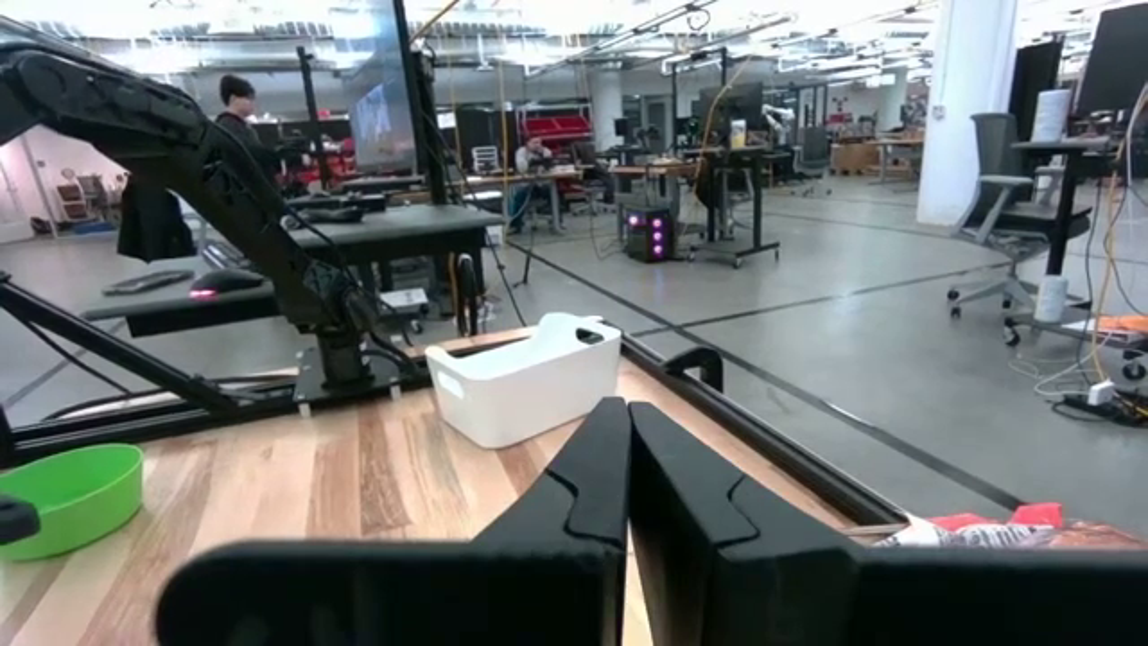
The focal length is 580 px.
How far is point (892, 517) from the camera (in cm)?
42.7
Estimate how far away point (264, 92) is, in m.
4.889
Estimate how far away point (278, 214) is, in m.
0.597
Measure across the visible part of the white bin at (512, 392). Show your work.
Physical size: about 20.8 cm
Opposite edges: (438, 405), (619, 354)
Size in pixels = sqrt((619 - 438)^2 + (405 - 354)^2) = 188 px
